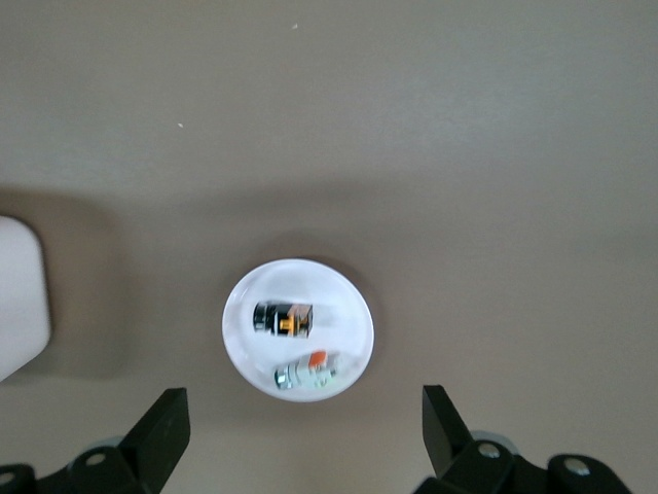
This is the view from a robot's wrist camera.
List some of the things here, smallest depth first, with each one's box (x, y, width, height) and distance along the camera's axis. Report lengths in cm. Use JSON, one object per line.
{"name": "black battery", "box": [253, 302, 60, 36], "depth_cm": 45.8}
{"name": "white plastic object", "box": [0, 216, 50, 165], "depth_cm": 48.1}
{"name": "white round plate", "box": [223, 259, 151, 142], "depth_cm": 48.4}

